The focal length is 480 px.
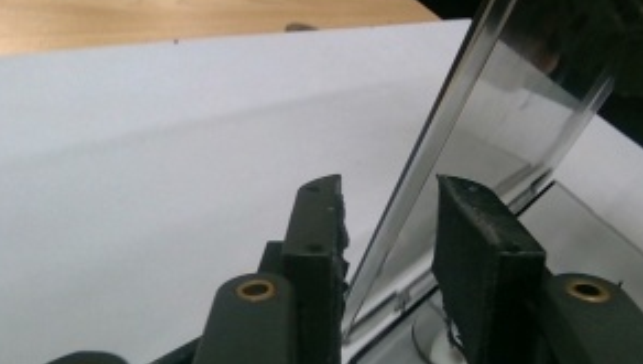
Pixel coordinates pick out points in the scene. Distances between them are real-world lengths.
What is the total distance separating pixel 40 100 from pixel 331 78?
18.1 cm

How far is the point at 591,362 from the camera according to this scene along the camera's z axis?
55 millimetres

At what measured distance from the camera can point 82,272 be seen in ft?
0.547

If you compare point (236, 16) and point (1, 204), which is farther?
point (236, 16)

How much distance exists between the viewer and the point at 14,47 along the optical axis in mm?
271

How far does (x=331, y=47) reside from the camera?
37.2 cm

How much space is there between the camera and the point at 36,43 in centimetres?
28.1

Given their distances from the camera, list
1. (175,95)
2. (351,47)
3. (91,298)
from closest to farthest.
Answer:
(91,298) → (175,95) → (351,47)

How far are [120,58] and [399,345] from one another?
20.7 cm

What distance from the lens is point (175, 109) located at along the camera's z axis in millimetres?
250

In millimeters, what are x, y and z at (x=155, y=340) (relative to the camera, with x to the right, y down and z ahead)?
(-55, 53, 158)

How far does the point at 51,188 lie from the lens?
0.188 meters

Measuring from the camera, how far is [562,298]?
2.67 inches

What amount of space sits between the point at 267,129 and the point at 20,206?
127 millimetres

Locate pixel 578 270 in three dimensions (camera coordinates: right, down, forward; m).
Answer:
(0.156, 0.053, 0.279)

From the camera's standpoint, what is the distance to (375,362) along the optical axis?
7.14 inches

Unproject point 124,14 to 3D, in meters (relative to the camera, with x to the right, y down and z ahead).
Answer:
(-0.134, -0.114, 0.336)

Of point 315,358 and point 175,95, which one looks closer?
point 315,358

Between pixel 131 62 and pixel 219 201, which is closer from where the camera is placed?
pixel 219 201

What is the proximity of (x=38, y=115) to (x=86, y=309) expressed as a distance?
10.1 cm

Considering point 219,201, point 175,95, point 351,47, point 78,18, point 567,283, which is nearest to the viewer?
point 567,283

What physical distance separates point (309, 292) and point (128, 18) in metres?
0.315
